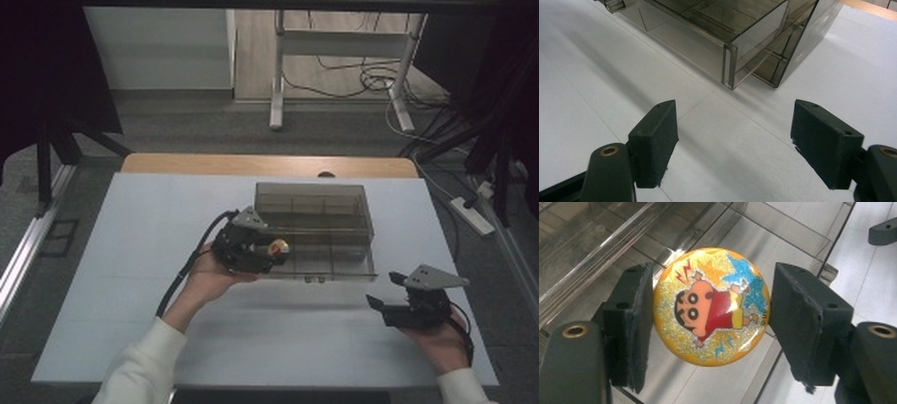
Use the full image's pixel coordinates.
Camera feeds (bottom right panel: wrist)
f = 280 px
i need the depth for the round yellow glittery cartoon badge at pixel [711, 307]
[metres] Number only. 0.096
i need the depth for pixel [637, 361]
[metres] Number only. 0.079
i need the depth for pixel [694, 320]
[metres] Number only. 0.096
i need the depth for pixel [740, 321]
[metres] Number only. 0.098
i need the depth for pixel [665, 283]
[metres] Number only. 0.100
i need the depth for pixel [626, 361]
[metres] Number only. 0.076
